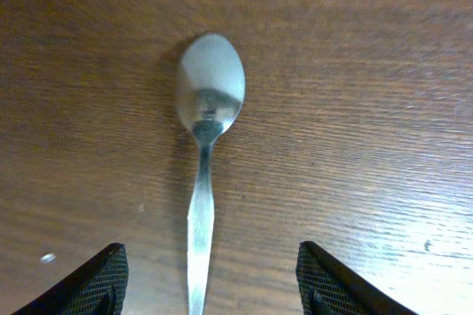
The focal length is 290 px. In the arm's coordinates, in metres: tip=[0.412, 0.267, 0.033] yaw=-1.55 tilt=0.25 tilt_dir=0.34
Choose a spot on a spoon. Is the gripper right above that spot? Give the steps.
Spoon: at (210, 90)
Spot straight below the gripper: (219, 208)
Gap right in the image ≈ -0.004 m
Gap up in the image ≈ 0.053 m
Image right, in the arm's axes = (cos(yaw), sin(yaw)) = (cos(-1.55), sin(-1.55)) = (0.021, -1.000)
Image up, in the arm's axes = (-sin(yaw), cos(yaw)) = (1.000, 0.021)
Move = gap right × image right + gap up × image up = -0.004 × (0.021, -1.000) + 0.053 × (1.000, 0.021) = (0.053, 0.005) m
Goal = tip + move = (0.412, 0.267) + (0.053, 0.005) = (0.465, 0.272) m
Distance to move = √(0.053² + 0.005²) = 0.053 m
Lined up (within 0.02 m)? 0.053 ≥ 0.02, so no
